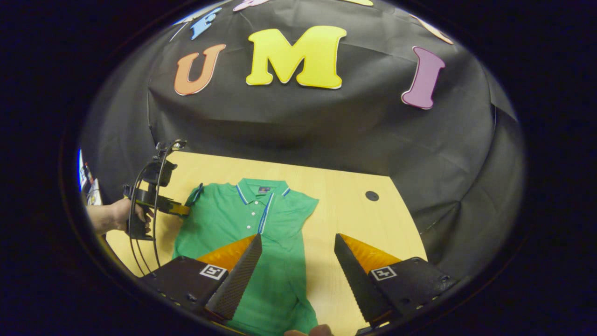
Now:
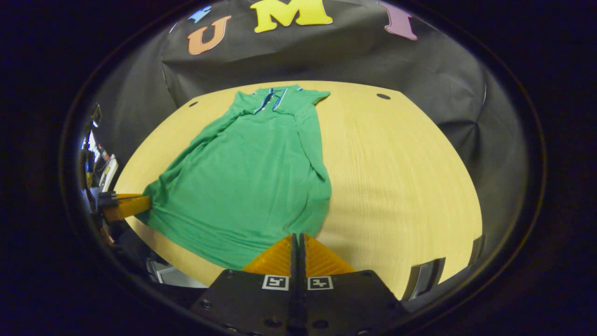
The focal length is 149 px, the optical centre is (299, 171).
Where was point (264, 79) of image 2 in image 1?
[249, 152]
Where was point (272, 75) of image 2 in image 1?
[258, 147]
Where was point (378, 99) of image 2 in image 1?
[366, 202]
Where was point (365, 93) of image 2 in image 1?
[354, 191]
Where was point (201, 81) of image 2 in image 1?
[183, 131]
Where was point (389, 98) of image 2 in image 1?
[377, 197]
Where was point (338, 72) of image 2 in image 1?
[330, 156]
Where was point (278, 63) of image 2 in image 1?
[266, 137]
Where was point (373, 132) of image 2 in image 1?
hidden
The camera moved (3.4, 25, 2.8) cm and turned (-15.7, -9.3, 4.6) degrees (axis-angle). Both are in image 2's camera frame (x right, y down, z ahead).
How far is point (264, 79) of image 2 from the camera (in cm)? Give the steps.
Same point in image 1: (249, 152)
Lens distortion: too large to triangulate
Depth ≈ 57.7 cm
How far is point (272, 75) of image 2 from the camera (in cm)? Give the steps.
Same point in image 1: (258, 147)
Lens distortion: too large to triangulate
Depth ≈ 55.6 cm
